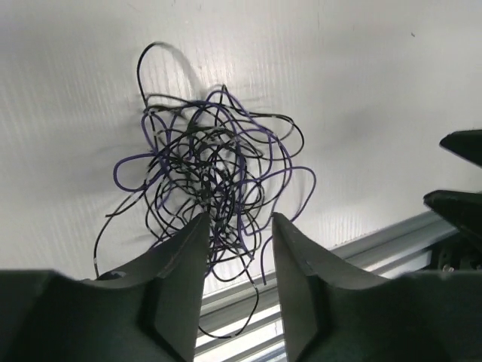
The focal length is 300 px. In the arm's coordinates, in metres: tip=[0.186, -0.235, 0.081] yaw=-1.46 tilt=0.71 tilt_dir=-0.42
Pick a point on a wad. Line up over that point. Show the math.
Wad: pixel (212, 173)
Going straight down, the gripper lands at: (202, 184)
Gap right in the picture ≈ 0.008 m
Gap up in the picture ≈ 0.007 m
Picture right, in the arm's axes = (cos(yaw), sin(yaw)) = (cos(-1.46), sin(-1.46)) = (0.111, -0.994)
Picture up, in the arm's axes = (-sin(yaw), cos(yaw)) = (0.994, 0.111)
Move = gap right · picture right + gap up · picture up = 0.008 · (0.111, -0.994) + 0.007 · (0.994, 0.111) = (0.008, -0.007) m
Goal = tip + move = (0.186, -0.235) + (0.008, -0.007) = (0.194, -0.242) m
Distance to move = √(0.008² + (-0.007)²) = 0.011 m
Already lined up (within 0.02 m)? 0.011 < 0.02, so yes
